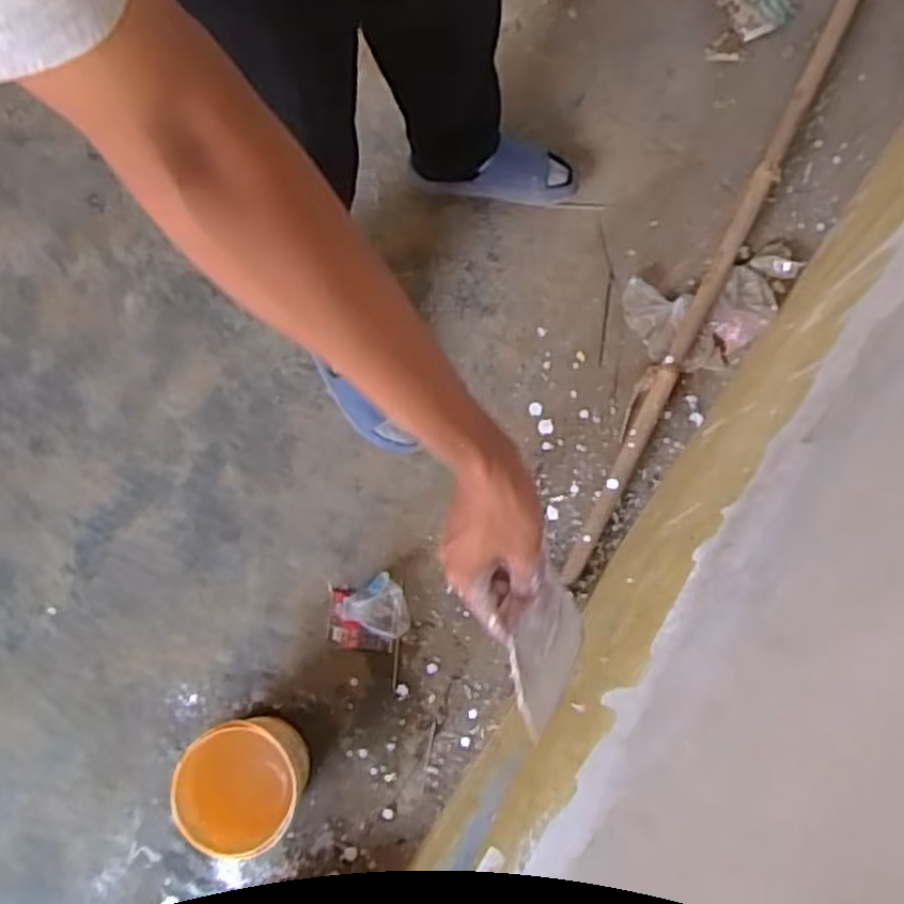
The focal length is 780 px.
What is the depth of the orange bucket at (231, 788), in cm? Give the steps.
Opposite edges: (239, 718), (239, 860)
Physical span ≈ 19.6 cm
Span in the image = 860 - 718 = 142 px
Depth = focal length × physical span / span in the image = 780 × 19.6 / 142 = 107.7 cm
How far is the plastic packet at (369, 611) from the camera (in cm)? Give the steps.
Opposite edges: (329, 611), (408, 611)
Physical span ≈ 12.1 cm
Span in the image = 408 - 329 = 79 px
Depth = focal length × physical span / span in the image = 780 × 12.1 / 79 = 119.5 cm
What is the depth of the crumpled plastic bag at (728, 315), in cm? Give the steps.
Opposite edges: (622, 308), (803, 267)
Physical span ≈ 31.2 cm
Span in the image = √((803 - 622)² + (308 - 267)²) = 186 px
Depth = focal length × physical span / span in the image = 780 × 31.2 / 186 = 130.8 cm
